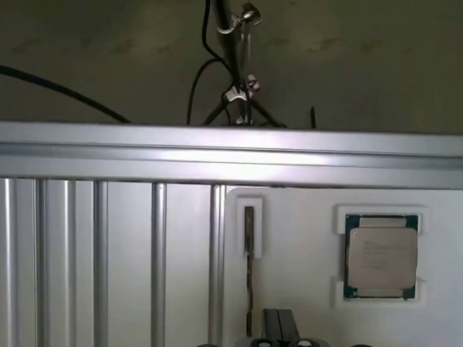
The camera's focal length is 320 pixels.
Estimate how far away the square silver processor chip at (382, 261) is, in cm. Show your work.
Actual size ≈ 4.1 cm
Endpoints: (347, 261), (417, 261)
Size in pixels = 417 − 347 = 70 px
Distance = focal length × actual size / size in pixels = 320 × 4.1 / 70 = 18.7 cm
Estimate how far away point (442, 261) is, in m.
0.204
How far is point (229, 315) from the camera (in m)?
0.211
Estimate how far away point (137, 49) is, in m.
1.044
